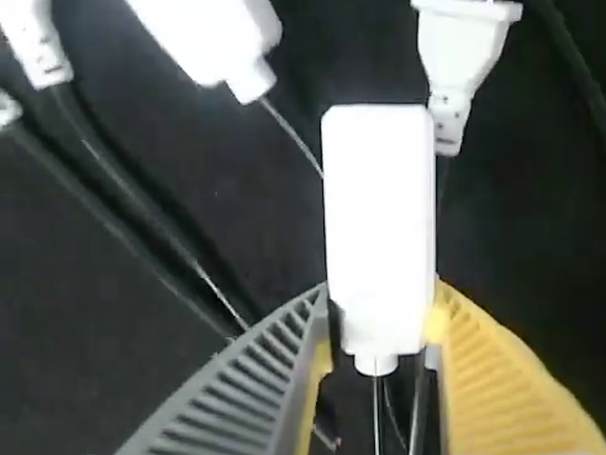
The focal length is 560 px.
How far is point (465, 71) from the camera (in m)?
0.125
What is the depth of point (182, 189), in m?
0.148
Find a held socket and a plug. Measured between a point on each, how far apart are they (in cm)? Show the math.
Held socket: at (379, 213), depth ≈ 11.2 cm
Plug: at (467, 29), depth ≈ 12.1 cm
Offset in the image plane ≈ 4.4 cm
Depth offset = 12.1 - 11.2 = 0.9 cm
Distance = sqrt(offset in the image plane^2 + depth offset^2) = sqrt(4.4^2 + 0.9^2) = 4.5 cm
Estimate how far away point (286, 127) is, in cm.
14.0
